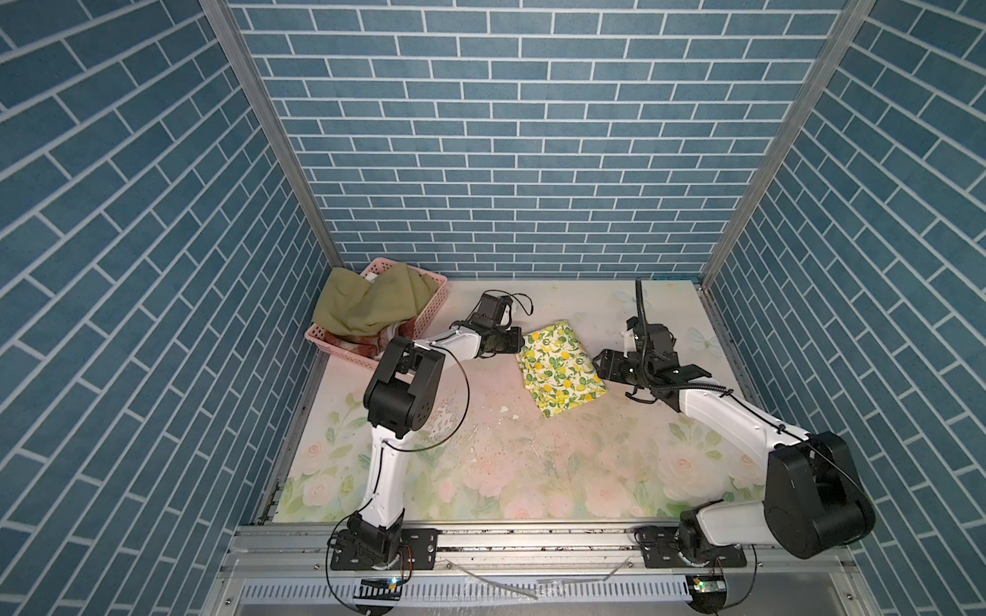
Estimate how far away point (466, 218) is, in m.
1.10
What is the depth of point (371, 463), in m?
0.61
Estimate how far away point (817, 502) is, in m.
0.43
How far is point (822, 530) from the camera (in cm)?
42.7
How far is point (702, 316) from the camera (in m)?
1.17
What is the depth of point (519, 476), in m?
0.85
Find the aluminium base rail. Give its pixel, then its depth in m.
(547, 569), 0.735 m
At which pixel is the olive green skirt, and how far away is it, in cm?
(346, 302), 108.8 cm
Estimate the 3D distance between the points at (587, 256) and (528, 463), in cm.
66.4
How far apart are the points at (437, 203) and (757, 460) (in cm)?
92.3
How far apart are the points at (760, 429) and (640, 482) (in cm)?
41.2
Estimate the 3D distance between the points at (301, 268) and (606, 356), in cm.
83.8
